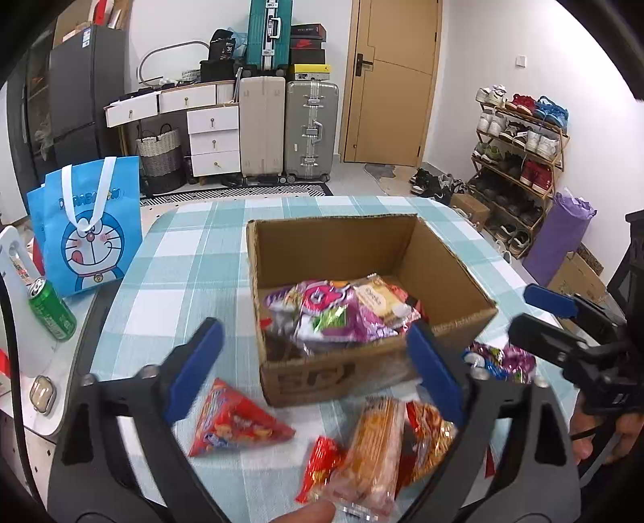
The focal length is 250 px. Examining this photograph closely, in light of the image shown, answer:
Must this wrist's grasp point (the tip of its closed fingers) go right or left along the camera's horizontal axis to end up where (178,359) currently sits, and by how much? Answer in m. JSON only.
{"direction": "left", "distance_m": 0.048}

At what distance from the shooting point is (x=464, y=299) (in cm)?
20.5

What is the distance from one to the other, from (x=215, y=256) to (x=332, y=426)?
28.7 centimetres

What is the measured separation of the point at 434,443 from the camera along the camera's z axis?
0.432 feet

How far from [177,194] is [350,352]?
177.2 cm

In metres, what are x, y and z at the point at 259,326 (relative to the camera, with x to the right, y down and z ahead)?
(-0.036, 0.048, 0.150)

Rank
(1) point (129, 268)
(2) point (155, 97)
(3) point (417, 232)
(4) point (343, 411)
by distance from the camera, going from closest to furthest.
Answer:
1. (4) point (343, 411)
2. (3) point (417, 232)
3. (1) point (129, 268)
4. (2) point (155, 97)

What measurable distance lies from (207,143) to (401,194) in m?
1.43

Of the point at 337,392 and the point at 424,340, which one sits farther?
the point at 337,392

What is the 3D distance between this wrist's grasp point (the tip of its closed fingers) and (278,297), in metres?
0.04

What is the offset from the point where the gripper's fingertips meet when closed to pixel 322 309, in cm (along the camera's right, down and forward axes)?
(0.5, 0.0, 1.8)

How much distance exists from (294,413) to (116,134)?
207.7 cm

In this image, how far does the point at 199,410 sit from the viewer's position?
178 mm

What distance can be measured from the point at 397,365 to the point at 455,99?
8.229 ft

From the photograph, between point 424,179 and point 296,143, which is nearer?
point 296,143

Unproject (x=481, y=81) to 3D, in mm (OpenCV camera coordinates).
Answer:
(1399, -1428, 1342)

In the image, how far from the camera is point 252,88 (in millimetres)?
1273

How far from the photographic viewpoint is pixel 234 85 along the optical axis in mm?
1281

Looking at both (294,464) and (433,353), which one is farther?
(294,464)

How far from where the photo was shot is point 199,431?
13.9 cm

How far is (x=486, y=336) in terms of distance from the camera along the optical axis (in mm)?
261

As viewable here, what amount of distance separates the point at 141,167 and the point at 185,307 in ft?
5.76

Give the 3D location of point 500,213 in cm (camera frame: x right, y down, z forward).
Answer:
(126.2, -25.9, 132.1)

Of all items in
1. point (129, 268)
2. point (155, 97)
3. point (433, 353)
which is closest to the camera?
point (433, 353)

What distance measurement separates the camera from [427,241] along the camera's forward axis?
260 millimetres

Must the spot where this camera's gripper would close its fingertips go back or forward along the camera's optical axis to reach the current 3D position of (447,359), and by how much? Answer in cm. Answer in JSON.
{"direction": "back", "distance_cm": 5.9}

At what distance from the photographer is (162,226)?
415mm
